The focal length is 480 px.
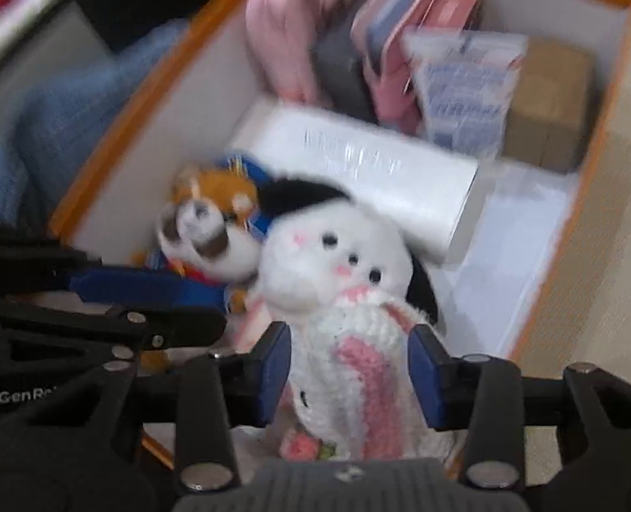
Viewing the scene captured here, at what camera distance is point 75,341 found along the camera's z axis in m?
0.142

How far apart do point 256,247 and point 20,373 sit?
15.0 cm

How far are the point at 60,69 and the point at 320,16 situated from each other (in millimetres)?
542

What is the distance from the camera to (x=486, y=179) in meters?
0.272

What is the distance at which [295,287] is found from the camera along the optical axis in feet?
0.692

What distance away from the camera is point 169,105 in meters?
0.248

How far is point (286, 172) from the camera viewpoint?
0.288 m

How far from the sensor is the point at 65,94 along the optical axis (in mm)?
256

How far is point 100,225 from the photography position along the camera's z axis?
0.781 feet

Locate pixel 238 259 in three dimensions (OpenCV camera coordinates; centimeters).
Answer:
(-4.0, 0.2, 24.8)

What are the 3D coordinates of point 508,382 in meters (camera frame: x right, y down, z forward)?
(0.035, 0.024, 0.084)

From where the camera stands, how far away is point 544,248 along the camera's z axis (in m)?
0.258

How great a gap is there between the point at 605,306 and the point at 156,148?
26.7cm

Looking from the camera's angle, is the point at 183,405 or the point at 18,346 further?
the point at 18,346

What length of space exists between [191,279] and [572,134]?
21.3 cm

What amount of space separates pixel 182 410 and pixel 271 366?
0.032 meters

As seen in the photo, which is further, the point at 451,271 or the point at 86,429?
the point at 451,271

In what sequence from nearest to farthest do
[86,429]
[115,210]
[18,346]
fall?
[86,429] < [18,346] < [115,210]

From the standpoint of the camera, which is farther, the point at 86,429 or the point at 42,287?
the point at 42,287

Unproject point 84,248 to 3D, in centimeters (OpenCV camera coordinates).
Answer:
(-12.0, -0.2, 23.5)

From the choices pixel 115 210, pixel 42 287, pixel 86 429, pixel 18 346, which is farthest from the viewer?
pixel 115 210

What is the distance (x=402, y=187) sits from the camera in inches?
10.58

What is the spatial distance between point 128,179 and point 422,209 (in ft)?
0.524
